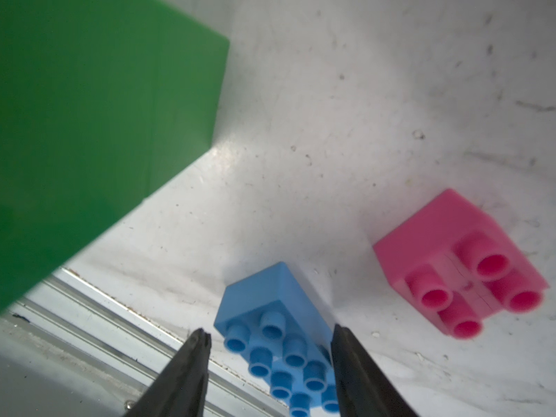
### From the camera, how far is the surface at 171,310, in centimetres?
11.5 centimetres

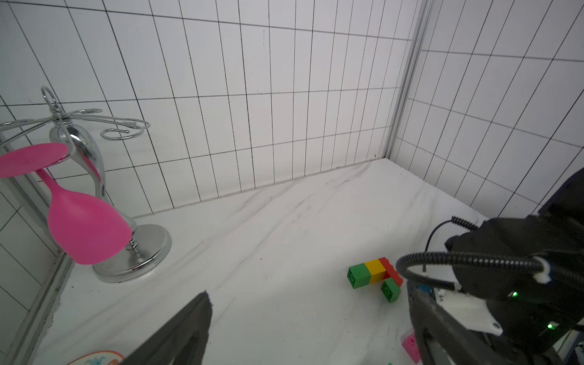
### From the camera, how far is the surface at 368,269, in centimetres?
44.4 centimetres

